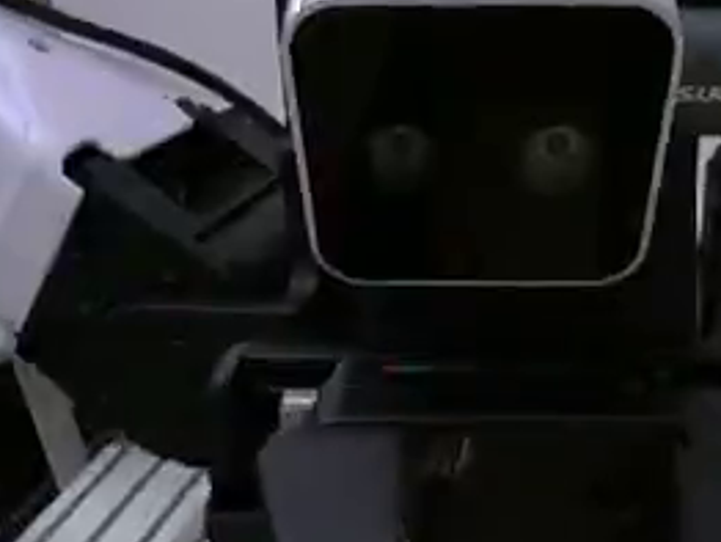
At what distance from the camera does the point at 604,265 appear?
about 142 mm
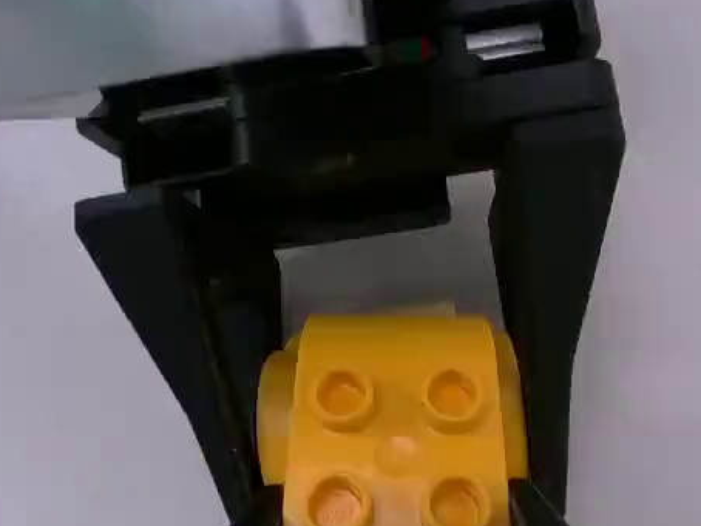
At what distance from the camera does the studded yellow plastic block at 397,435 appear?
about 86 mm
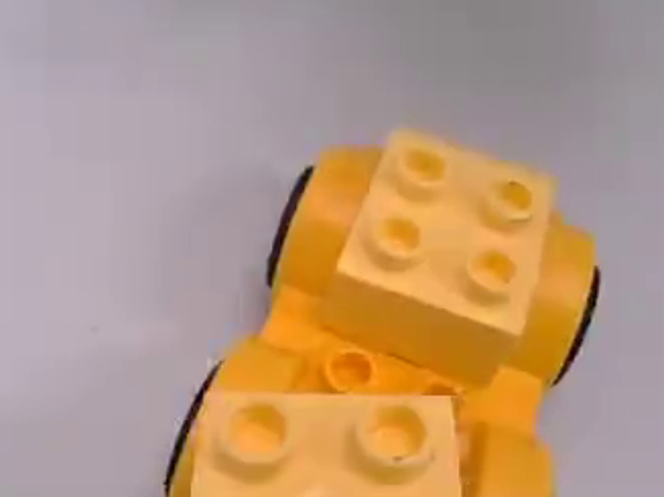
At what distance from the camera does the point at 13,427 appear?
about 146 mm
